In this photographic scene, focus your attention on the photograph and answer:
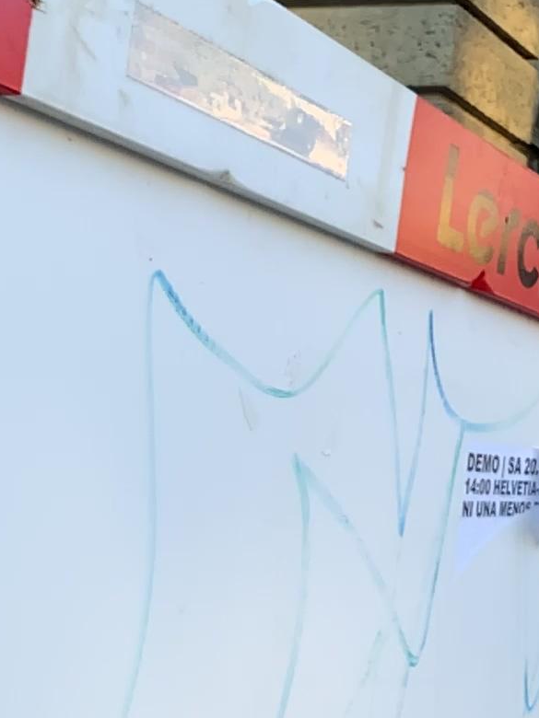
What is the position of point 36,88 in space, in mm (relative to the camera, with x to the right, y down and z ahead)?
(-143, -167, 922)

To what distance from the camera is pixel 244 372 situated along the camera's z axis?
119cm

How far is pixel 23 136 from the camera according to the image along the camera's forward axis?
947 millimetres

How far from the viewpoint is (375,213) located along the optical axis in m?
1.31

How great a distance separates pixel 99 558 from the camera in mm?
1044

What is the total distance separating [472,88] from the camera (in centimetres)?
148

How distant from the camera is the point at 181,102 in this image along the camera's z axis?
3.47ft

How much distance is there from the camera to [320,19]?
1.22 meters

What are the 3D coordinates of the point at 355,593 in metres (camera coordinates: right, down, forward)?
(0.08, 0.22, 1.37)

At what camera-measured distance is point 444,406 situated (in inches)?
59.0

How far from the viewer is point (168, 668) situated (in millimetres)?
1123
